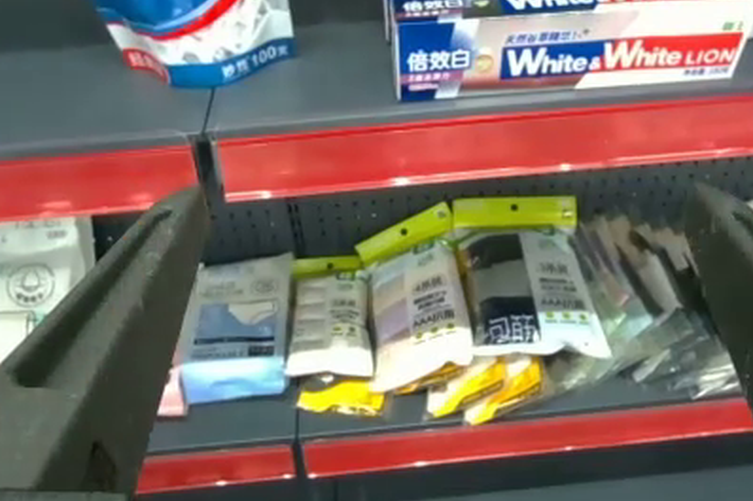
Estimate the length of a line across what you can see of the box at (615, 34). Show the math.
Actual size ≈ 22.1 cm
Edges: (393, 50), (746, 25)
Apparent size = √((746 − 393)² + (50 − 25)²) = 354 px
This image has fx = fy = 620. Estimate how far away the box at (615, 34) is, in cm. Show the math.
Depth = focal length × actual size / apparent size = 620 × 22.1 / 354 = 38.7 cm
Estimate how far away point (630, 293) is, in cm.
76.7
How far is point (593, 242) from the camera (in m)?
0.82
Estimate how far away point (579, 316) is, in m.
0.68
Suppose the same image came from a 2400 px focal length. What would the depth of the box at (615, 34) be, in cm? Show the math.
Depth = focal length × actual size / apparent size = 2400 × 22.1 / 354 = 149.8 cm
